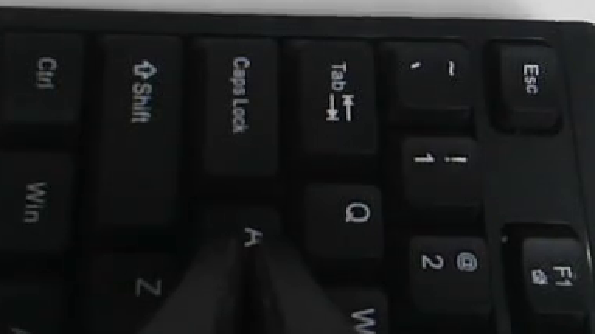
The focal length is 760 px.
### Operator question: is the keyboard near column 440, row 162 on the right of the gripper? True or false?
true

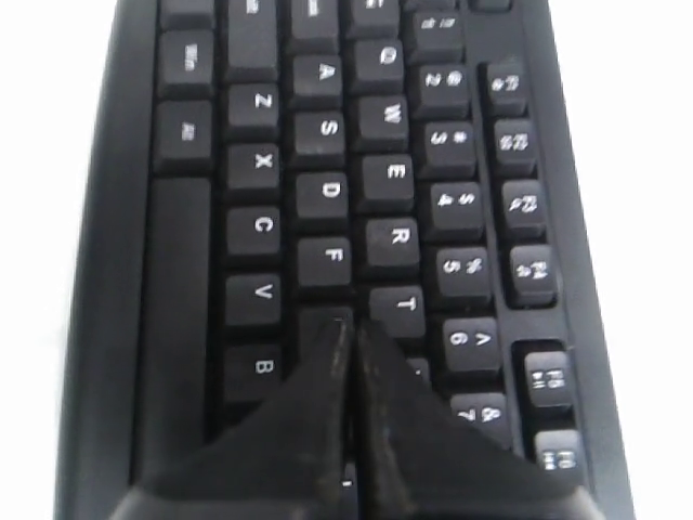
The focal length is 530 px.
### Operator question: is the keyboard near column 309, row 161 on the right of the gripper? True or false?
false

